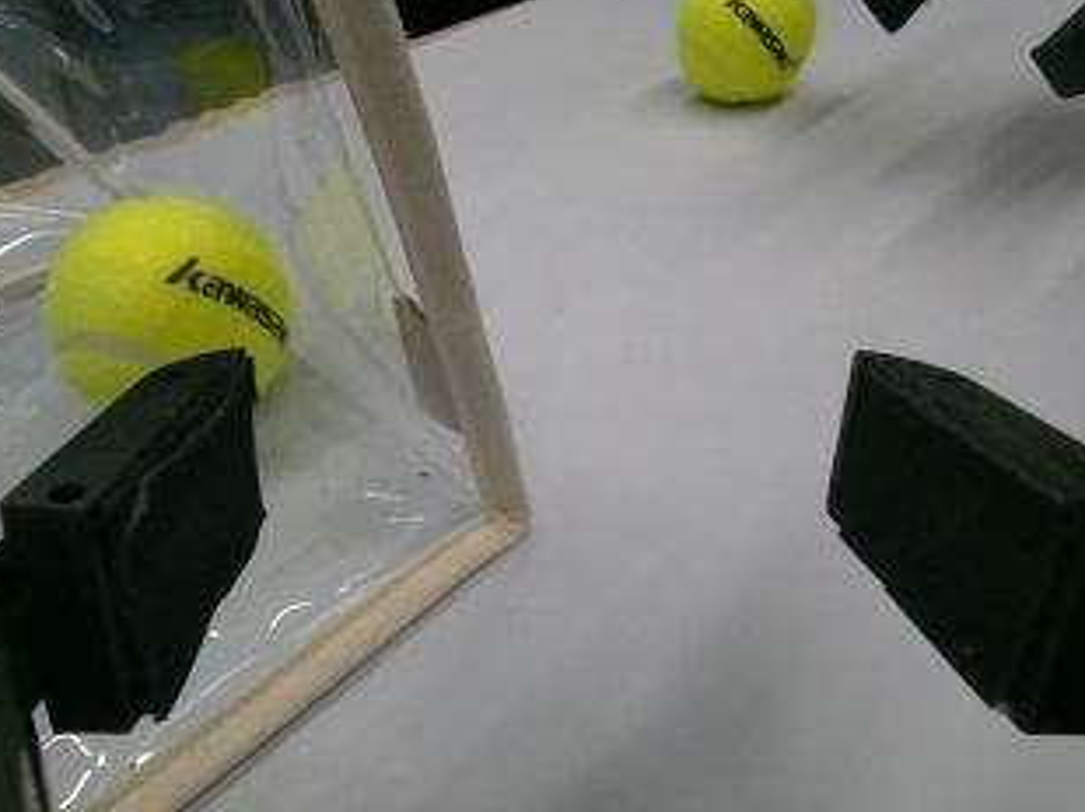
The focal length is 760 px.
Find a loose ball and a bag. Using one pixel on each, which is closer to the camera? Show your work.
Loose ball: at (747, 29), depth ≈ 34.9 cm
Bag: at (428, 267), depth ≈ 14.6 cm
Depths: 14.6 < 34.9
Closer to the camera: bag
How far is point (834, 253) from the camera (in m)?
0.272
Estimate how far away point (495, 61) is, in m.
0.495
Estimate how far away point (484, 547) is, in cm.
18.1
